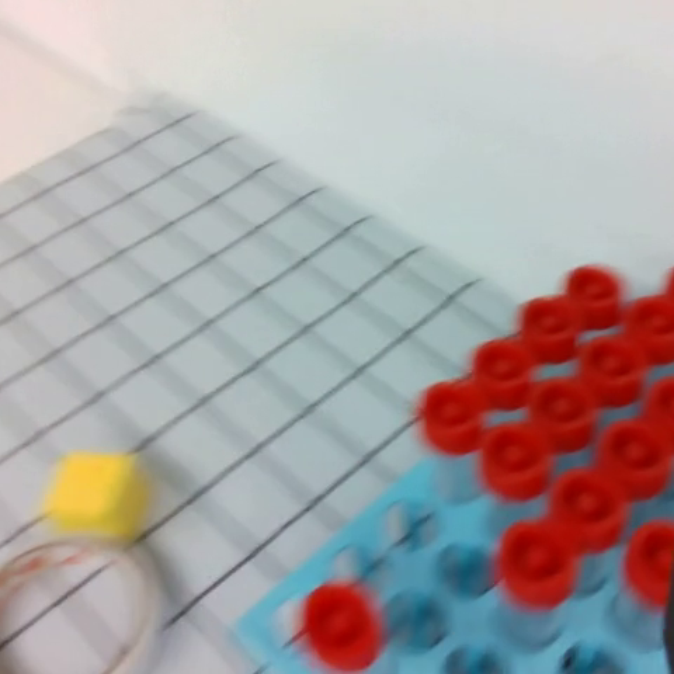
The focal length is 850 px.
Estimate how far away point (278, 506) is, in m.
0.45
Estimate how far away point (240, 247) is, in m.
0.58
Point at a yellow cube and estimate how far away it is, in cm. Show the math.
Position in the image: (97, 497)
Edges: (49, 489), (147, 499)
Span in pixels = sqrt((147 - 49)^2 + (499 - 489)^2) = 99 px
Actual span ≈ 4.8 cm
Depth = focal length * actual span / span in pixels = 850 * 4.8 / 99 = 41.2 cm
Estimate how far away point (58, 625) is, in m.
0.41
